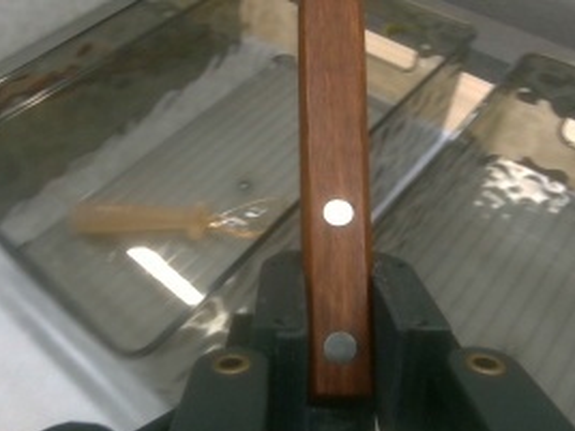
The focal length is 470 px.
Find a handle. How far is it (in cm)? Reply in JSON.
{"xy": [97, 219], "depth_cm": 27.5}
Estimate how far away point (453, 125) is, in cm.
32.0
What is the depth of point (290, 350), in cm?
6.9
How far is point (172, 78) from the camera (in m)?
0.314
